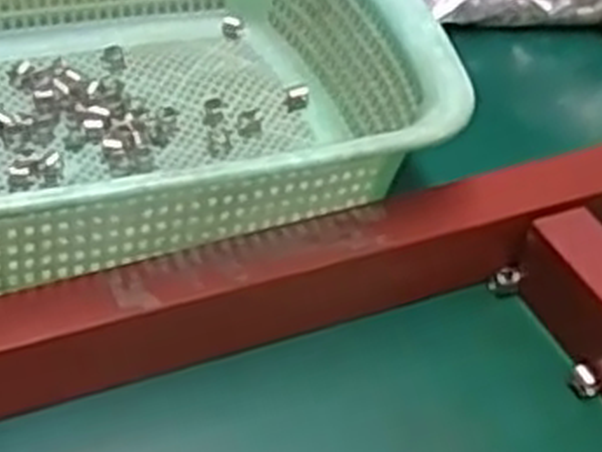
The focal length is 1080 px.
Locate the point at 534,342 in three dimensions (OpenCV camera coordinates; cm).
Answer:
(9.5, 4.8, 44.6)

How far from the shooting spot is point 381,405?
1.363 ft

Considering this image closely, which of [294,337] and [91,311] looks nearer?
[91,311]

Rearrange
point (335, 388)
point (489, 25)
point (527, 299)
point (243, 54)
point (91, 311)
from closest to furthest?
1. point (91, 311)
2. point (335, 388)
3. point (527, 299)
4. point (243, 54)
5. point (489, 25)

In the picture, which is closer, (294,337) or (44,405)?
(44,405)

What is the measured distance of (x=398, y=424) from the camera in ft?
1.34

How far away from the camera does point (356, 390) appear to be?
0.42 meters

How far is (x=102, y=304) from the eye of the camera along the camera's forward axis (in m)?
0.38

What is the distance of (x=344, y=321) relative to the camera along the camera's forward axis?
0.44 m

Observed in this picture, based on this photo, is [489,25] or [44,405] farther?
[489,25]

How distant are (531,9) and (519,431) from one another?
279 millimetres

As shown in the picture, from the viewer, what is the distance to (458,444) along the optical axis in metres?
0.41

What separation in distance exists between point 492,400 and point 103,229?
0.537 ft

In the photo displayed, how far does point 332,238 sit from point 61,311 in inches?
4.25

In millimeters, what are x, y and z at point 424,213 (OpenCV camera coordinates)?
(49, -5, 437)

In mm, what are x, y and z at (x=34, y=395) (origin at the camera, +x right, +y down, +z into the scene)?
(-96, 61, 382)

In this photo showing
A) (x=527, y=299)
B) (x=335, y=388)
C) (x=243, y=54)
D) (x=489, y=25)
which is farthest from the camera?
(x=489, y=25)

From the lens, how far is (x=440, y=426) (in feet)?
1.35

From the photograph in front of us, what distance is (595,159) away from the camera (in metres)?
0.47

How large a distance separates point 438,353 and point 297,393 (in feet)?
0.20

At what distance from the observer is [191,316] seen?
1.288 ft

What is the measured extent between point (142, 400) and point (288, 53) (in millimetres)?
228

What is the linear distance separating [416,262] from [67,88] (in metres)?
0.19
